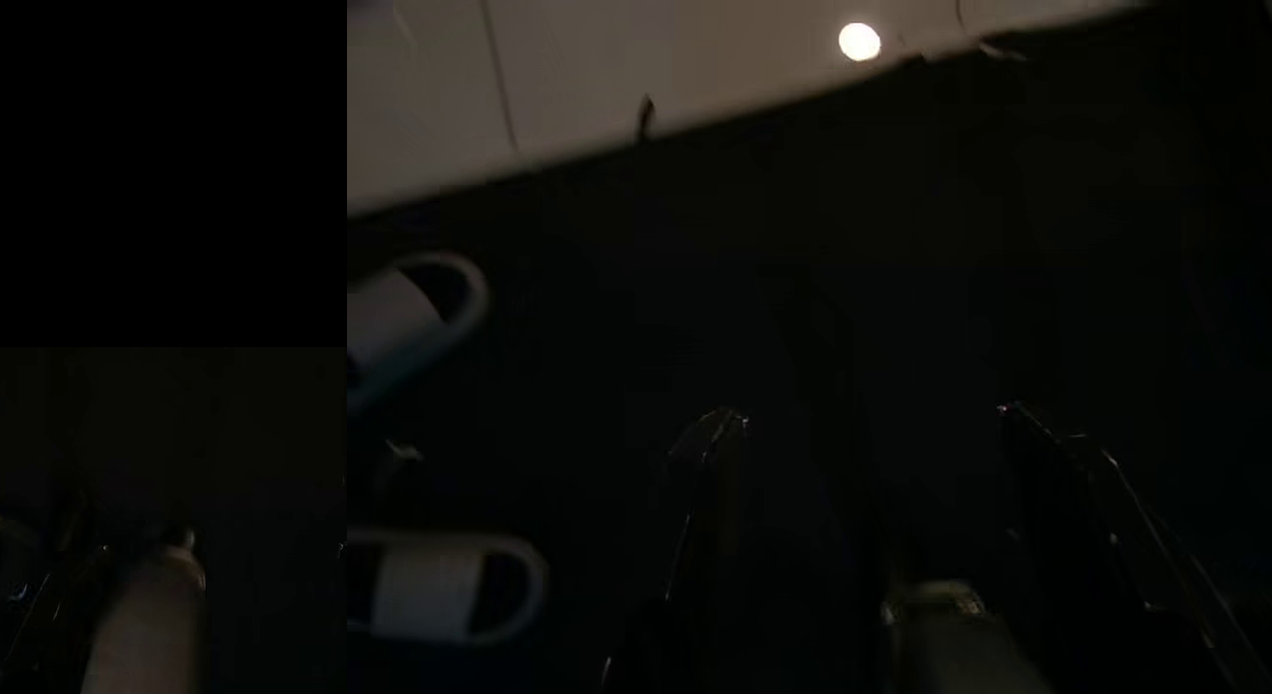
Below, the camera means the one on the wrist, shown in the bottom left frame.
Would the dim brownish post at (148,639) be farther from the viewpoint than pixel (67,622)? Yes.
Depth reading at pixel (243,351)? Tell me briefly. In this image, the depth of pixel (243,351) is roughly 60.3 centimetres.
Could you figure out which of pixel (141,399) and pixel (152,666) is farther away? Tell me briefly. Out of pixel (141,399) and pixel (152,666), the one further from the camera is pixel (141,399).
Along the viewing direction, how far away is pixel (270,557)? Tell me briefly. The z-distance from the camera to pixel (270,557) is 63.3 centimetres.
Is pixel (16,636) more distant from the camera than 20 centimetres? No.
